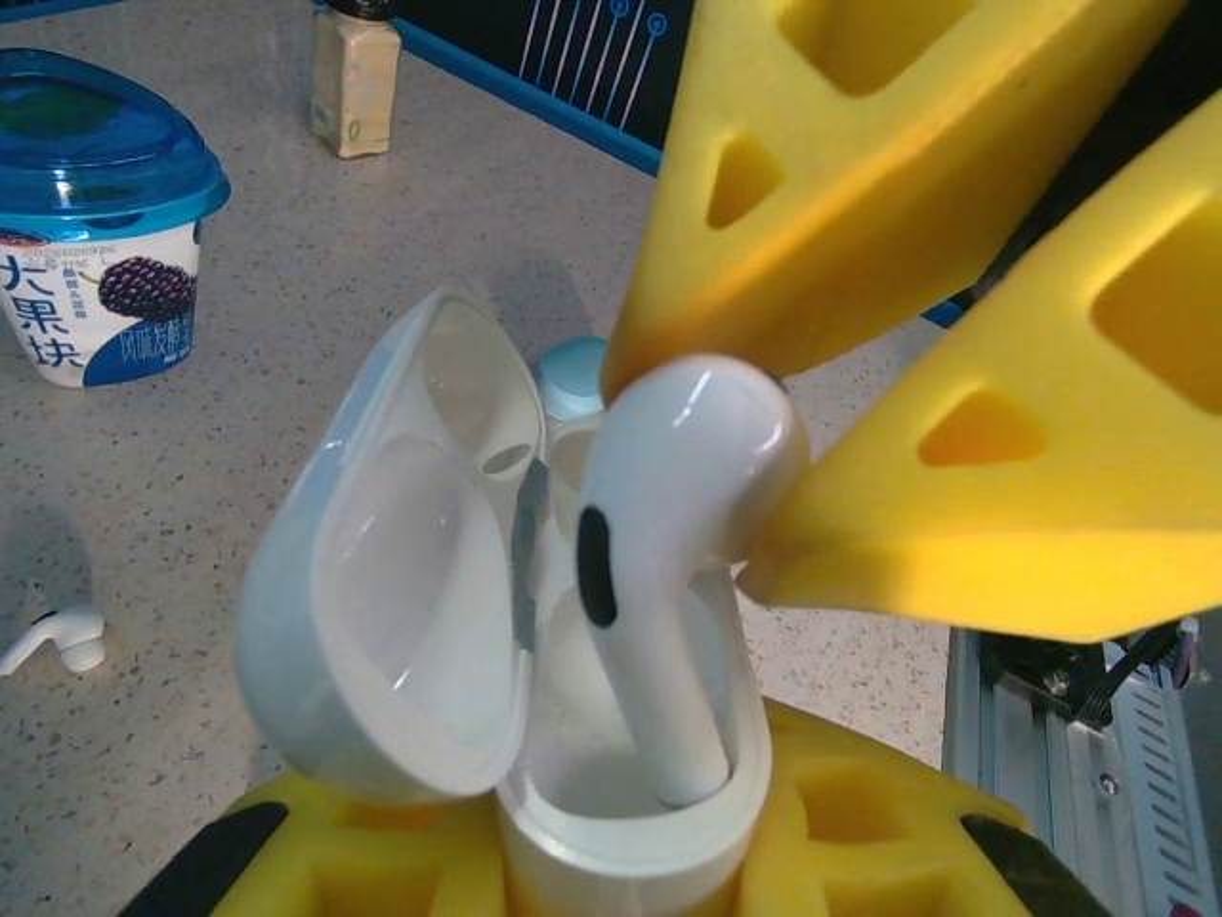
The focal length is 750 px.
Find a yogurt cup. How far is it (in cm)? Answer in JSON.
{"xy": [111, 180], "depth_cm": 27.0}
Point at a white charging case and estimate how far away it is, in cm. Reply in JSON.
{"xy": [392, 677], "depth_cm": 4.6}
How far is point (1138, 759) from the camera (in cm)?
37.8
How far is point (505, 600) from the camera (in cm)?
6.2
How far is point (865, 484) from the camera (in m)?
0.04
